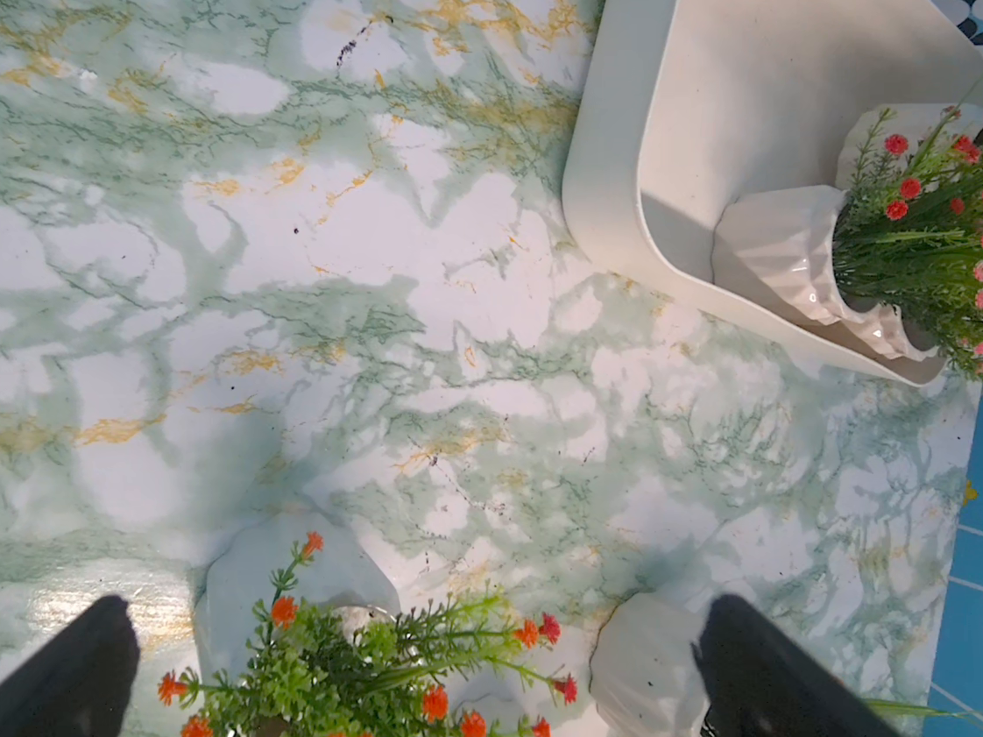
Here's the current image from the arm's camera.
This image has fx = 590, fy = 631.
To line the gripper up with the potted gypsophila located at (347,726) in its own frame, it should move 17 mm left and 91 mm down.
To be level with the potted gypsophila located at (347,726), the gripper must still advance 36 mm.
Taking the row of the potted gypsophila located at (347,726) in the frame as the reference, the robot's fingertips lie above it.
